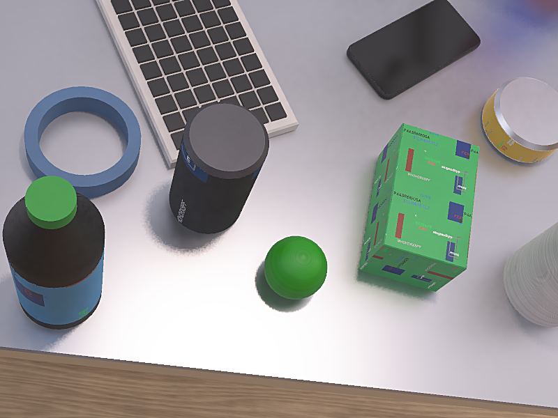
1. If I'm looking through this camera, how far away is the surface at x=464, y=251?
Roughly 656 mm.
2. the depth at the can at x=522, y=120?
Roughly 766 mm.
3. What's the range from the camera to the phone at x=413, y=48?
Roughly 805 mm.
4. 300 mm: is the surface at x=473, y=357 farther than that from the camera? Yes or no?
Yes.
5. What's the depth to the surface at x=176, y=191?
Roughly 641 mm.
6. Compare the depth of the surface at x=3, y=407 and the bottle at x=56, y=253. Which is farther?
The surface at x=3, y=407.
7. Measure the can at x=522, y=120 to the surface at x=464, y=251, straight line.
Roughly 185 mm.
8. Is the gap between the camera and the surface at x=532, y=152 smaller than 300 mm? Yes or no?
No.
